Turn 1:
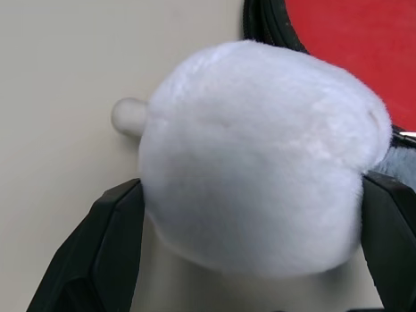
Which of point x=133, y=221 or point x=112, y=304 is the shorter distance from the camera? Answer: point x=112, y=304
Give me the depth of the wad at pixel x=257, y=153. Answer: It's 0.097 meters away.
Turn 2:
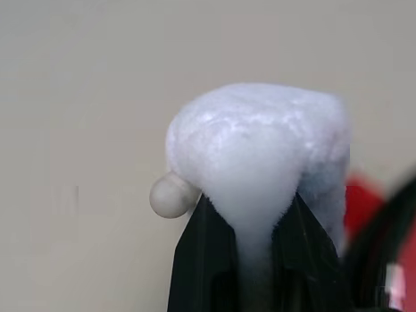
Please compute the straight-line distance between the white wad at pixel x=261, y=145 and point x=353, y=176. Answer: Best guess: 0.086 meters.
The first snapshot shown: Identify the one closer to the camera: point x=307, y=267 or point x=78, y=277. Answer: Point x=78, y=277 is nearer the lens.
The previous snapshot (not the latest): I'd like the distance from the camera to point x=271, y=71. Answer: Approximately 0.103 meters.
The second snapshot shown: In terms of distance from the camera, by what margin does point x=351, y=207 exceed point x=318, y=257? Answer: Estimated 0.074 meters.
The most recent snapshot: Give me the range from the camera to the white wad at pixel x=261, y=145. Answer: 0.099 meters, roughly.
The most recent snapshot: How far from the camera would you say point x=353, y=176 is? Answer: Depth: 0.164 meters.
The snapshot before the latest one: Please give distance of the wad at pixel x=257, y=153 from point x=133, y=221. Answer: Around 0.042 meters.
